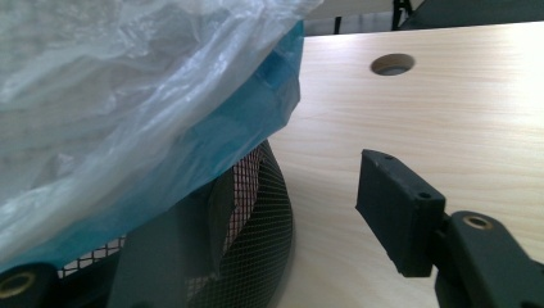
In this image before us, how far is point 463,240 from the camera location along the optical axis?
0.198ft

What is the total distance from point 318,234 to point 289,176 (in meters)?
0.065

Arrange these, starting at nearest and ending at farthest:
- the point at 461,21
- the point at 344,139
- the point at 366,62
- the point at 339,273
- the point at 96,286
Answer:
the point at 96,286, the point at 339,273, the point at 344,139, the point at 366,62, the point at 461,21

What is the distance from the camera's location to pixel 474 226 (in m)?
0.065

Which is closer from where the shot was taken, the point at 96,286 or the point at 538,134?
the point at 96,286

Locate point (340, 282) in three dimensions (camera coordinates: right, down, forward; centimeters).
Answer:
(4.5, 8.4, 18.0)

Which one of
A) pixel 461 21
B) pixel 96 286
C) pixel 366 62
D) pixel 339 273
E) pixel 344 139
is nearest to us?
pixel 96 286

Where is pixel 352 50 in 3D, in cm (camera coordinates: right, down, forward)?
(11.1, -14.2, 38.5)

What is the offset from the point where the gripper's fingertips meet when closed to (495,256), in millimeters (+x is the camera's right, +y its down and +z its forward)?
(37, 14, -56)

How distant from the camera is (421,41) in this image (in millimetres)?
348

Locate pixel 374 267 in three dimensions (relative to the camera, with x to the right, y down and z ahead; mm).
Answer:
(66, 74, 180)

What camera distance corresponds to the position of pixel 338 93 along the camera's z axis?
1.065 ft

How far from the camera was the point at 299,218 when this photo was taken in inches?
8.75

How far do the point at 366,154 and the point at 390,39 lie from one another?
34.5cm

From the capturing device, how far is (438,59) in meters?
0.312

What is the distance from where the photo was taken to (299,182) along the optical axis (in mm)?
248

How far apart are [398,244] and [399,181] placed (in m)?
0.018

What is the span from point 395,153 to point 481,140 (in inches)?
2.55

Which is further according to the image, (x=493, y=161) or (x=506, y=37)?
(x=506, y=37)

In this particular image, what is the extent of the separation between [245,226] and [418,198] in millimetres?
99

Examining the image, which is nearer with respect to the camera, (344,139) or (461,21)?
(344,139)

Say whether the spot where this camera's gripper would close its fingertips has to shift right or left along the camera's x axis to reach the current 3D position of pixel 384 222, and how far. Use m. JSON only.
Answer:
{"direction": "right", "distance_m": 0.026}

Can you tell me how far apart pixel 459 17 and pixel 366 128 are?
790mm

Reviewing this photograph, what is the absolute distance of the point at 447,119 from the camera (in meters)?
0.246

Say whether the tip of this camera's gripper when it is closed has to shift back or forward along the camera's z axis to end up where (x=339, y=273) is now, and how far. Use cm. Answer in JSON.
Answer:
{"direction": "forward", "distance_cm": 7.2}

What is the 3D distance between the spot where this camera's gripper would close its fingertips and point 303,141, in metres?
0.174

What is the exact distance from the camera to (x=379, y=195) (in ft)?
0.288
